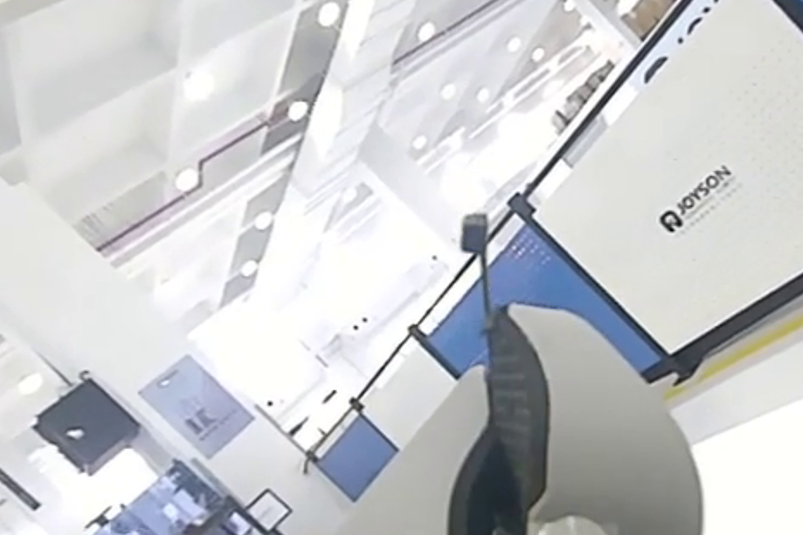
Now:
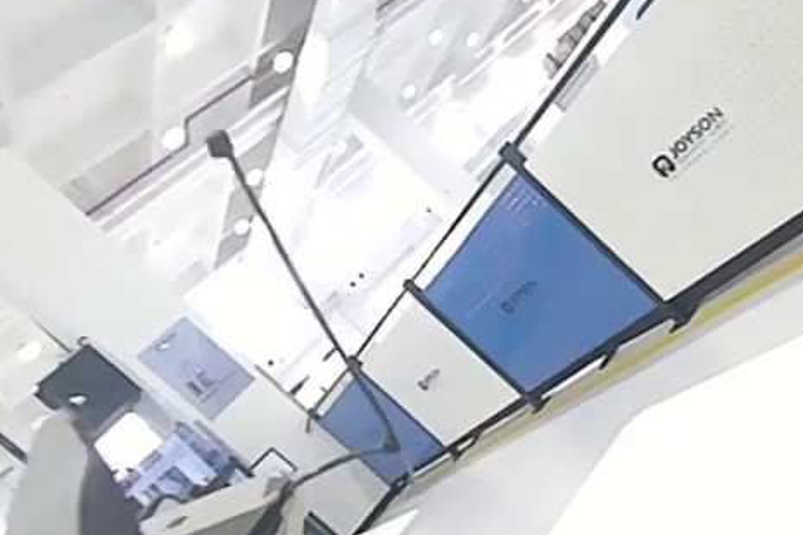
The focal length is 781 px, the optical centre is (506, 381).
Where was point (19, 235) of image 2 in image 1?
[29, 268]
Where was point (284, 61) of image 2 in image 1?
[298, 109]
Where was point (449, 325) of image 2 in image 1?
[452, 371]
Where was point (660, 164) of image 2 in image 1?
[667, 219]
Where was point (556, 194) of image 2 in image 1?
[564, 245]
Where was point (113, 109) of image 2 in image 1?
[129, 149]
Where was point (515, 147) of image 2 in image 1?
[524, 198]
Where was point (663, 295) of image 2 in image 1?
[668, 349]
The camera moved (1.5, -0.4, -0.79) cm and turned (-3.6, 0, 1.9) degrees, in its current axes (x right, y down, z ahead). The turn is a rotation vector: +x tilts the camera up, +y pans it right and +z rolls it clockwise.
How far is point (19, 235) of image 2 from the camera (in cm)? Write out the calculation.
Same point in image 1: (29, 268)
Lens distortion: too large to triangulate
Estimated depth ~ 539.6 cm
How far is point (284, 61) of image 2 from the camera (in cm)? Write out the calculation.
Same point in image 1: (298, 109)
Lens distortion: small
Corrected for the turn = (298, 109) rotated by (3.6, 0, -1.9) degrees = (283, 60)
Disparity in x = 283 - 284 = -1 px, too small to triangulate
Estimated depth ~ 775.8 cm
